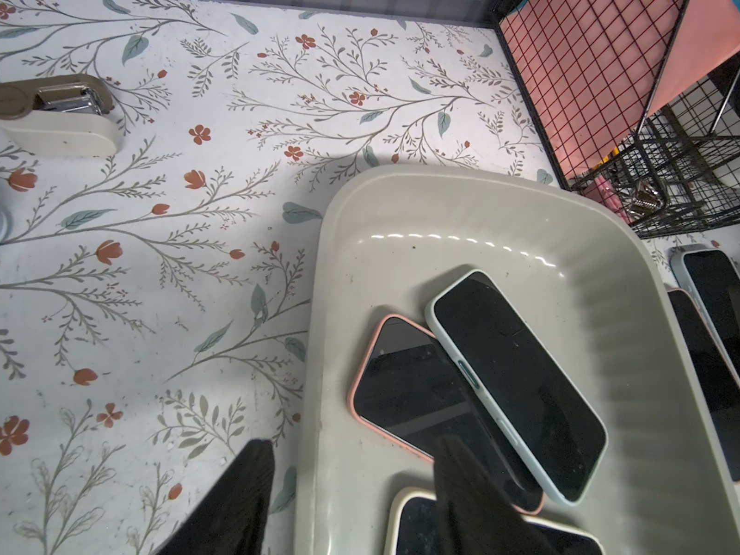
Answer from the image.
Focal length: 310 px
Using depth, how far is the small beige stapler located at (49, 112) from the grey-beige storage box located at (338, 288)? 217mm
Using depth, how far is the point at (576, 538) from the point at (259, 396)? 225mm
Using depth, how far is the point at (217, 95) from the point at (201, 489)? 274mm
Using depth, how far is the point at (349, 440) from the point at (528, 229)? 212mm
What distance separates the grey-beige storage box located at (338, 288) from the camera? 231mm
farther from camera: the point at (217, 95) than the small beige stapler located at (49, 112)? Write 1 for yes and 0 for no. 1
